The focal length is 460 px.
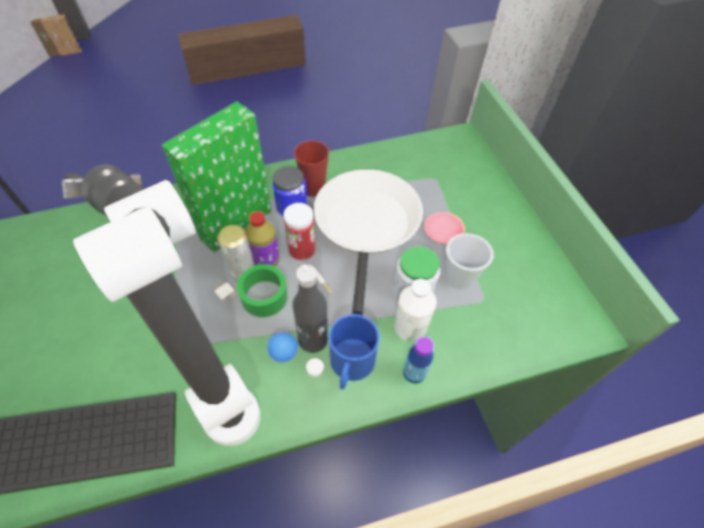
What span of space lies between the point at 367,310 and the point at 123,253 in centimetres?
56.5

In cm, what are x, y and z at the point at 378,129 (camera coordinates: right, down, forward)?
(14.5, -73.4, 258.7)

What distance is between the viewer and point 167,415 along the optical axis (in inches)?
31.12

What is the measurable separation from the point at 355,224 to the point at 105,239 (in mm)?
668

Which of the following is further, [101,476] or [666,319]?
[666,319]

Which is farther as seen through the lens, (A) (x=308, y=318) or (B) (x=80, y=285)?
(B) (x=80, y=285)

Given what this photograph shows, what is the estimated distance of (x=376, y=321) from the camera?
3.050 feet

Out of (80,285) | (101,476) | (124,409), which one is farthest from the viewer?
(80,285)

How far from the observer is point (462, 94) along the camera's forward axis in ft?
6.687

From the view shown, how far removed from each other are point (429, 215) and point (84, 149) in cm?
217.0

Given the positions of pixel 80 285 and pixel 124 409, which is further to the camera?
pixel 80 285

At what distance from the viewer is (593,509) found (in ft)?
4.961

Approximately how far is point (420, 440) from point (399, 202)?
3.071 feet

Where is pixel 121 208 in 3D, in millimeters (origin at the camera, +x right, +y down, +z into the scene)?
(-273, -66, 538)

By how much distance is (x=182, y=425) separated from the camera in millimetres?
796

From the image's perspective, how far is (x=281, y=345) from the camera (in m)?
0.832

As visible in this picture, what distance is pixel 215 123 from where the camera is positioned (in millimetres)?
851

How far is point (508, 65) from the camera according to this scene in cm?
184.3

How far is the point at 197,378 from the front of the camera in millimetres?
621

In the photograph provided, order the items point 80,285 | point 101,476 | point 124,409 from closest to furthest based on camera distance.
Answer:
point 101,476
point 124,409
point 80,285

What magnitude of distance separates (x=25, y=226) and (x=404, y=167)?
3.012ft

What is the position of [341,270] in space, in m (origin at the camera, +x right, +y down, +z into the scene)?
(-0.023, 0.014, 0.998)

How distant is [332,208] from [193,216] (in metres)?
0.318
